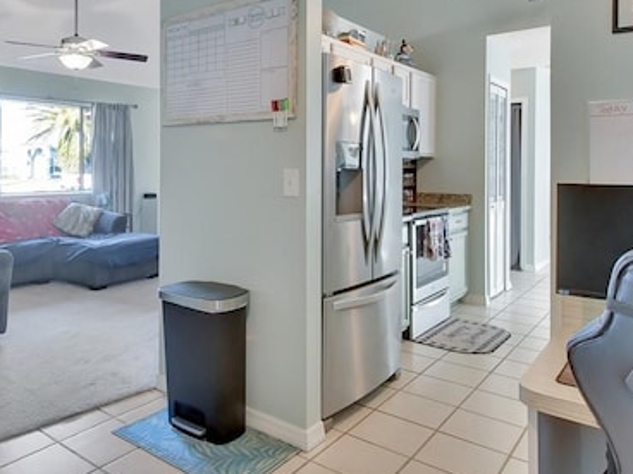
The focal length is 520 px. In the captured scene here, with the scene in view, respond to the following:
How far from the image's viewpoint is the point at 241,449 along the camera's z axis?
2.38 meters

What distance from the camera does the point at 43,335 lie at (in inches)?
151

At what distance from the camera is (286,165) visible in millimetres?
2407

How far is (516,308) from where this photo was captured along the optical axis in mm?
5160

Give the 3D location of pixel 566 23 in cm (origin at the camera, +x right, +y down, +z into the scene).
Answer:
(73, -64, 167)

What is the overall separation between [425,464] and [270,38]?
6.66ft

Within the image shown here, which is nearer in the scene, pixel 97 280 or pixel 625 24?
pixel 625 24

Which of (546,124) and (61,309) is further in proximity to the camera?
(546,124)

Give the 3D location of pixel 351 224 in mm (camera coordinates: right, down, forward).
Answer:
(166, -66, 2695)

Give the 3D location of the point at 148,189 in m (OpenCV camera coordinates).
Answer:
(-2.73, -0.77, 8.15)

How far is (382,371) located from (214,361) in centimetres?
108

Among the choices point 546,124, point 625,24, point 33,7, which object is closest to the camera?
point 625,24

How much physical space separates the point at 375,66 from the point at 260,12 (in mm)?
1000

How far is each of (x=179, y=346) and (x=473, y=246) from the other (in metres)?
3.47

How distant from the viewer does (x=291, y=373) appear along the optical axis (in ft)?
8.10

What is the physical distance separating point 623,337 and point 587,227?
754mm

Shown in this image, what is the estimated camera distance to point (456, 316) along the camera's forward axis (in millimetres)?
4798

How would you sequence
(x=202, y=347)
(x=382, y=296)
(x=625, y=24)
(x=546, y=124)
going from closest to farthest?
(x=625, y=24) → (x=202, y=347) → (x=382, y=296) → (x=546, y=124)

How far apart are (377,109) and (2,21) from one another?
3.90m

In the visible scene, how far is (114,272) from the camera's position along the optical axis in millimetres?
5496

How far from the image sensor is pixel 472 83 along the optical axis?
503 cm

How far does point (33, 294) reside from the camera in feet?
17.0

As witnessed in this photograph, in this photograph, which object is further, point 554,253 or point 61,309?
point 61,309
